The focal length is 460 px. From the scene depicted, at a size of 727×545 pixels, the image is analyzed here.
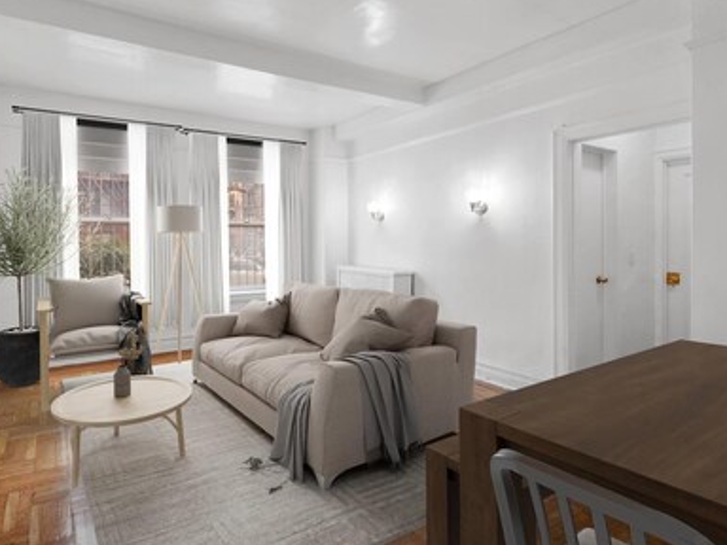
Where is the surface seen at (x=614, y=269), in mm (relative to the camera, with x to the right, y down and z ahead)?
(2115, -55, 4577)

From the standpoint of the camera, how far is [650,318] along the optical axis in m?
4.97

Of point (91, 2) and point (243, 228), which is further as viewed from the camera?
point (243, 228)

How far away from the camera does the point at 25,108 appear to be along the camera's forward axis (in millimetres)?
3755

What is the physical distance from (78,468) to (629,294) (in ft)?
15.2

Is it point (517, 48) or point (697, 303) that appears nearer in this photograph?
point (697, 303)

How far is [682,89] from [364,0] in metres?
2.10

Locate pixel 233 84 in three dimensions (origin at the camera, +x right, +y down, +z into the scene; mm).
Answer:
(-1166, -1668, 3830)

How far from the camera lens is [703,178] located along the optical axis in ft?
9.34

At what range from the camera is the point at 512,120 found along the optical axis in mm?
4157

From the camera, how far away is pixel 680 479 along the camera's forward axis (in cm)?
96

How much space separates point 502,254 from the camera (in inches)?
170

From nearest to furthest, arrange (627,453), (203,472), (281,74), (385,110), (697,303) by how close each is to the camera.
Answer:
(627,453) < (203,472) < (697,303) < (281,74) < (385,110)

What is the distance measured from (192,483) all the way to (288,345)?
1311mm

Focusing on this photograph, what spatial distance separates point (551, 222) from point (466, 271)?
0.93m

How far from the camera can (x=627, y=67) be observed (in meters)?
3.48

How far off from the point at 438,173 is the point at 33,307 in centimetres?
405

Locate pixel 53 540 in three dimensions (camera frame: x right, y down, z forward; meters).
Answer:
(-1.31, 1.13, 1.82)

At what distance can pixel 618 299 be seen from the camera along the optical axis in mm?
4621

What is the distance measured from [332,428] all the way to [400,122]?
371 centimetres

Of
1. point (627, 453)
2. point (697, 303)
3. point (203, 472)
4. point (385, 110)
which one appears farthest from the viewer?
point (385, 110)

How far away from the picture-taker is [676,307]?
4.93 m

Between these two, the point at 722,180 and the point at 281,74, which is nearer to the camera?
the point at 722,180
